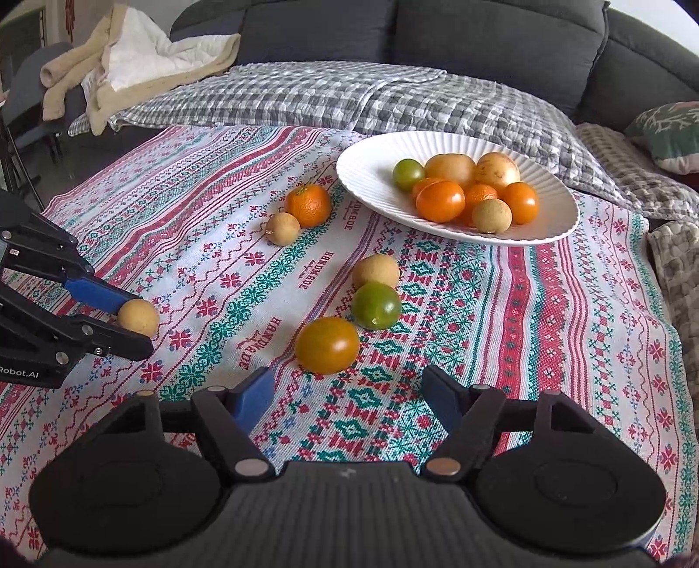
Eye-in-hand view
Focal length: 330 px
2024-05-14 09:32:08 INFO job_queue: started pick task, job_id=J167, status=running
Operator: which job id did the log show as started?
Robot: The job id in the log is J167.
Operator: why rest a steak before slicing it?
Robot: Resting helps the meat hold on to more of its juices when it's cut.
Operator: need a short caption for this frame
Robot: Robot grippers sorting small round fruit
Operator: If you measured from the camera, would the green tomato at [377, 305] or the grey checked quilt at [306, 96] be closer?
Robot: the green tomato
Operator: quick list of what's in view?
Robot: grippers, small round fruits, plate, patterned tablecloth, sofa, blanket
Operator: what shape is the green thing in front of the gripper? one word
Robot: round
